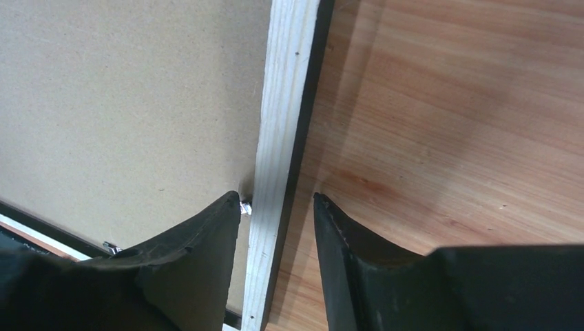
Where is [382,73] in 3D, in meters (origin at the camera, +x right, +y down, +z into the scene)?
(0.034, -0.033, 0.107)

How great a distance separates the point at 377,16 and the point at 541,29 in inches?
1.86

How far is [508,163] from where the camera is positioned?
0.108m

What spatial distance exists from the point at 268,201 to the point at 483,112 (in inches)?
3.95

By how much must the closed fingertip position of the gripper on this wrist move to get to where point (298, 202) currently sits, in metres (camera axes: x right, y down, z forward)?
(0.011, 0.002, 0.008)

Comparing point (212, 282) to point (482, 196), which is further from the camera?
point (482, 196)

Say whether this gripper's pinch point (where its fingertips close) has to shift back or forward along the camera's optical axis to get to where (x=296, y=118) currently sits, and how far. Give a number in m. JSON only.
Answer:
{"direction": "back", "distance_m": 0.029}

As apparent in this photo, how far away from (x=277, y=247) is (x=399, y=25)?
0.129 m

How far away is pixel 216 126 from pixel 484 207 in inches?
4.93

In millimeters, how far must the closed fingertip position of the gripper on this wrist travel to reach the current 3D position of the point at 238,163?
28

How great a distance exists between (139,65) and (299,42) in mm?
87

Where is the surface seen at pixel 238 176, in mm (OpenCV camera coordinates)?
(-27, 7, 160)

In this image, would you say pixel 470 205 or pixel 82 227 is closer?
pixel 470 205

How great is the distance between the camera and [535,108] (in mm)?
96

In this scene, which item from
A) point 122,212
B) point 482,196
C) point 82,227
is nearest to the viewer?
point 482,196

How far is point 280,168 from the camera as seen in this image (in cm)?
13.7

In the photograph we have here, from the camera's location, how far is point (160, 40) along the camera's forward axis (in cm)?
13.1

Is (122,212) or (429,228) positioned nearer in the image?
(429,228)

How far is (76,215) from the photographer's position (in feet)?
0.863

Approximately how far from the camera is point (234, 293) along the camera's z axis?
22.8 centimetres

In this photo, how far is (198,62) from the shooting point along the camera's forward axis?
0.130 meters

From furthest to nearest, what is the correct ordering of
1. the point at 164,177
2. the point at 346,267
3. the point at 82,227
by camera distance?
the point at 82,227 → the point at 164,177 → the point at 346,267

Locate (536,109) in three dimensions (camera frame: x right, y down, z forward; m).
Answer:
(0.082, -0.018, 0.096)

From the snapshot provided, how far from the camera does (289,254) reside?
184mm

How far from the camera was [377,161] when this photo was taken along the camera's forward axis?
12.8cm

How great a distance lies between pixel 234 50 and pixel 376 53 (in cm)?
5.6

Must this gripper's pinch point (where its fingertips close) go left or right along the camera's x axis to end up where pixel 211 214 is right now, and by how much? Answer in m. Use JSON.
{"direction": "left", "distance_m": 0.023}
